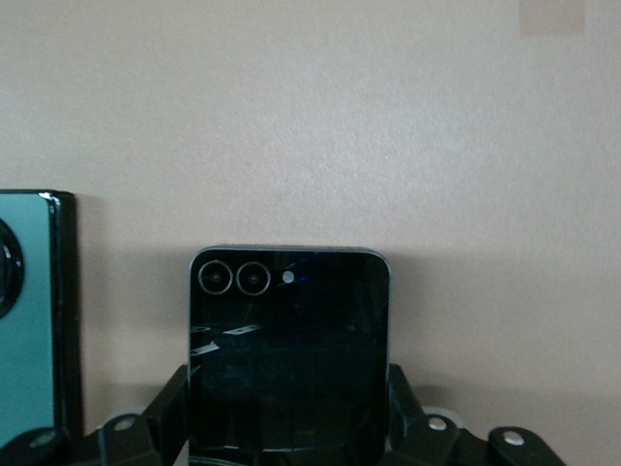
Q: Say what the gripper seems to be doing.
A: The gripper seems to be reaching around or grasping a black, glossy device.
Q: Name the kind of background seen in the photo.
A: A plain beige surface
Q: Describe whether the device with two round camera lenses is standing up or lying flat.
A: It appears to be upright, with its back facing the camera.
Q: How far off is the green phone near (29,321) from whoever took this picture? (in mm)
A: Around 140 millimetres.
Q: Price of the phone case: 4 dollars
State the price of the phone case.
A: The phone case costs 4 dollars.
